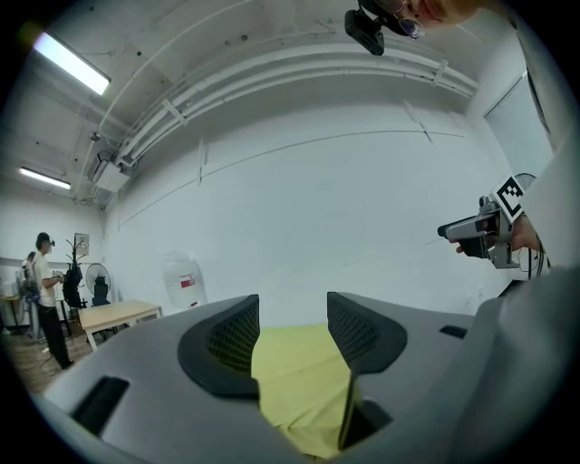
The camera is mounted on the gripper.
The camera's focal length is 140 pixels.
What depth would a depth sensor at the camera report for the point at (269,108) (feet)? 4.0 ft
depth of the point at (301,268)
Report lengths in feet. 3.2 ft
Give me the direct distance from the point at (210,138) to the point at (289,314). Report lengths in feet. 6.5 ft
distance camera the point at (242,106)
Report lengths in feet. 4.3 ft
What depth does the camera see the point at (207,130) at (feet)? 4.4 ft
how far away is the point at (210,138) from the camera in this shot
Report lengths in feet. 4.2 ft
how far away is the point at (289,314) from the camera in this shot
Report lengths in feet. 3.0 ft
